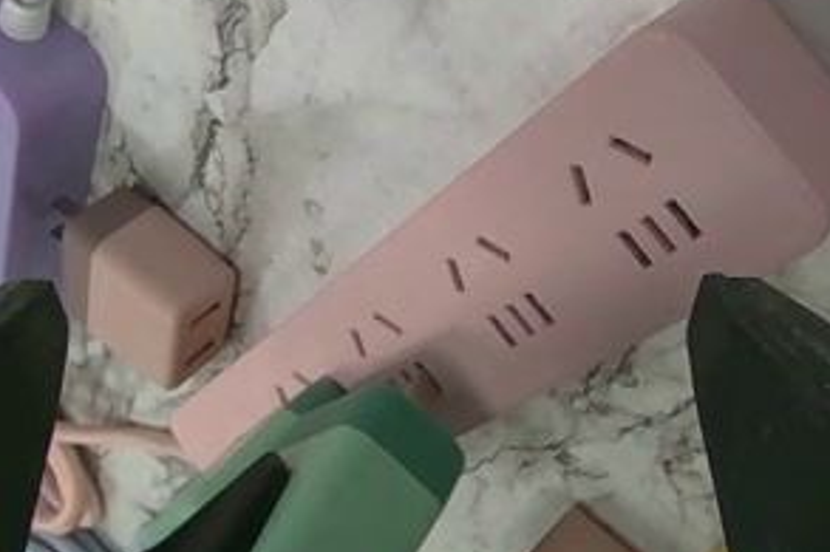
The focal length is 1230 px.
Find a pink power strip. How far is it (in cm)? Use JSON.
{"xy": [681, 174], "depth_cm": 19.9}
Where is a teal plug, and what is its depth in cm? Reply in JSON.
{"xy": [364, 448], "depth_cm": 23.2}
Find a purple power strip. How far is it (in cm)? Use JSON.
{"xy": [7, 94], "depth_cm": 32.1}
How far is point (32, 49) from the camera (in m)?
0.332
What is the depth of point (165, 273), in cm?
33.5
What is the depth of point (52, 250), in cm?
38.1
